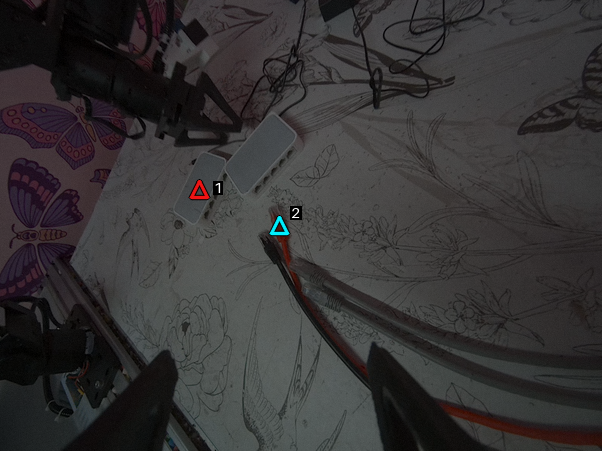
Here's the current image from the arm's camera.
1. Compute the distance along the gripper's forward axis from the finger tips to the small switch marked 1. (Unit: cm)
30.2 cm from the fingertips.
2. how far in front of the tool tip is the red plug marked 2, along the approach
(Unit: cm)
Approx. 20.5 cm.
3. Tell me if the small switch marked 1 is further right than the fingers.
no
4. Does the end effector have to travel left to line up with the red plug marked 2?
no
